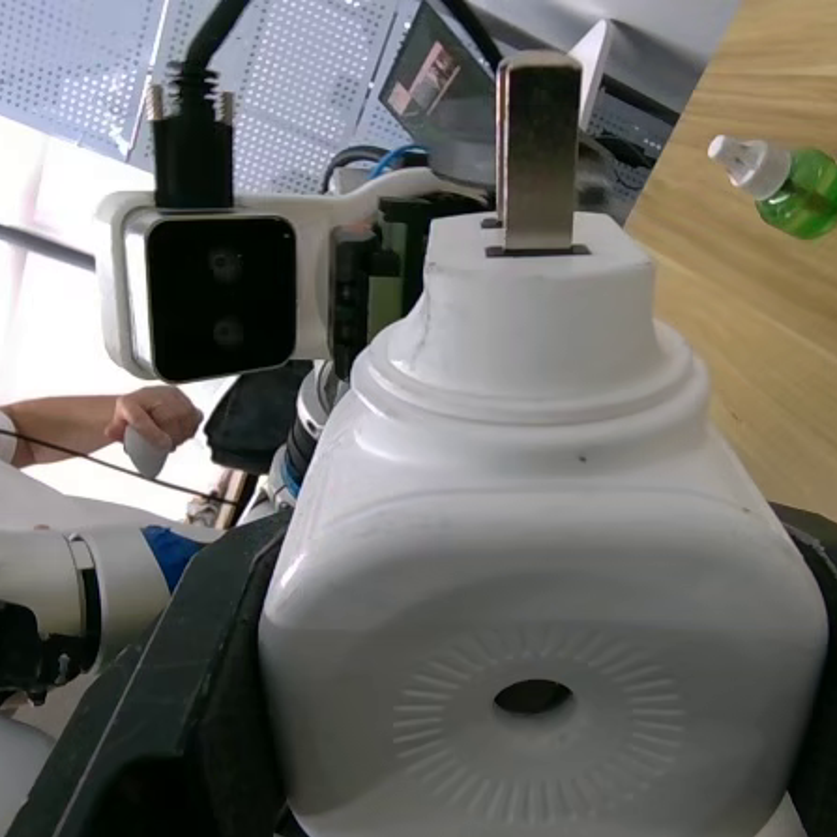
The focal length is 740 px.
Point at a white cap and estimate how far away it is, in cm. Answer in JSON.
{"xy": [751, 163], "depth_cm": 40.3}
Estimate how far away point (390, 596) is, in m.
0.07
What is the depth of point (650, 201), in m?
0.64
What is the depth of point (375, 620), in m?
0.07
